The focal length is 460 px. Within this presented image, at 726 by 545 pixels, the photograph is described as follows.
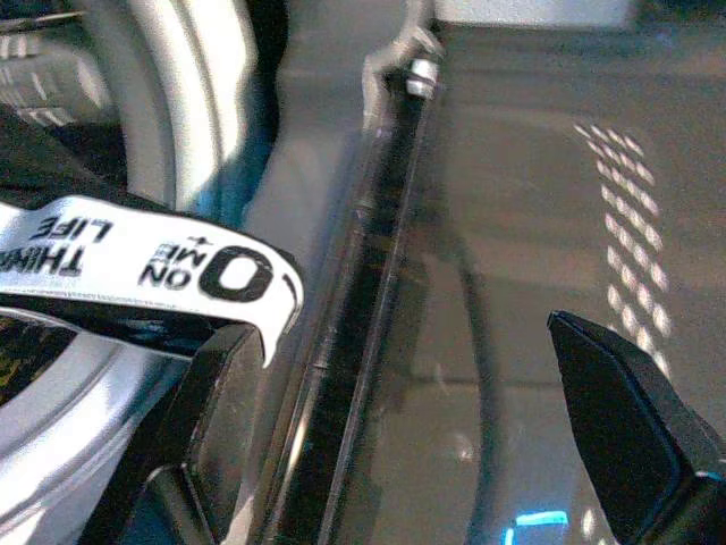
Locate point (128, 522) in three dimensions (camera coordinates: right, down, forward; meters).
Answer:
(-0.032, 0.035, 0.063)

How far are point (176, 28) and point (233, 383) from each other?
25.8 centimetres

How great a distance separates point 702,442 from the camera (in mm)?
69

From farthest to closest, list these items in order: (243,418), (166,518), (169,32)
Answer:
(169,32)
(243,418)
(166,518)

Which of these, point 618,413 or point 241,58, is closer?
point 618,413

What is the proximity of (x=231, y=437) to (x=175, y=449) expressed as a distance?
0.017 m

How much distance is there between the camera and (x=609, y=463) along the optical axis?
8.5 centimetres

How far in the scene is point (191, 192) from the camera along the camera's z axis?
29.6 cm

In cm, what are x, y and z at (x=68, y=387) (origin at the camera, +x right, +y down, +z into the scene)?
(-18.1, 7.4, 28.0)

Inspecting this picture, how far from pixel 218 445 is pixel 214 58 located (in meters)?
0.266

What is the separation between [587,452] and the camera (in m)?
0.095

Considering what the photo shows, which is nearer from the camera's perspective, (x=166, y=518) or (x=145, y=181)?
(x=166, y=518)

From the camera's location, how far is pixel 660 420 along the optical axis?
7.2cm

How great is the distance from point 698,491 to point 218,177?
290 millimetres

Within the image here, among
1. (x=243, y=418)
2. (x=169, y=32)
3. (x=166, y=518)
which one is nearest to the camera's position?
(x=166, y=518)

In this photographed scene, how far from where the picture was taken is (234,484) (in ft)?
0.286

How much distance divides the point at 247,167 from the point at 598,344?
0.268 metres

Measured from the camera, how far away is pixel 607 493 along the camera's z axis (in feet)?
0.280

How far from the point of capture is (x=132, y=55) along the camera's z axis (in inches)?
10.98

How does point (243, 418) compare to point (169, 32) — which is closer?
point (243, 418)

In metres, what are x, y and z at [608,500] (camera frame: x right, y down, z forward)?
(0.046, 0.043, 0.085)

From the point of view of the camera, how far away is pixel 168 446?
0.225 ft

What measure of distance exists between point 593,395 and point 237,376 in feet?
0.233
